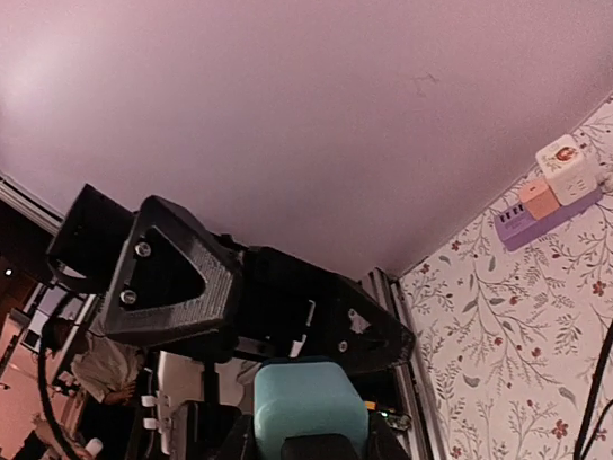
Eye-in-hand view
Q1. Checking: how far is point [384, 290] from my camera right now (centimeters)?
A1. 65.8 centimeters.

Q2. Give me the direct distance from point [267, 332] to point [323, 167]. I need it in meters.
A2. That's roughly 0.399 meters.

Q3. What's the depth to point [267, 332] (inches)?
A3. Approximately 8.5 inches.

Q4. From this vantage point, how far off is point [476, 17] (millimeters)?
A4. 440 millimeters, roughly.

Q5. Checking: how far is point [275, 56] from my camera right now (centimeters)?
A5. Looks like 47.8 centimeters.

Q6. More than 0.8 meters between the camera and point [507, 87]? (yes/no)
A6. no

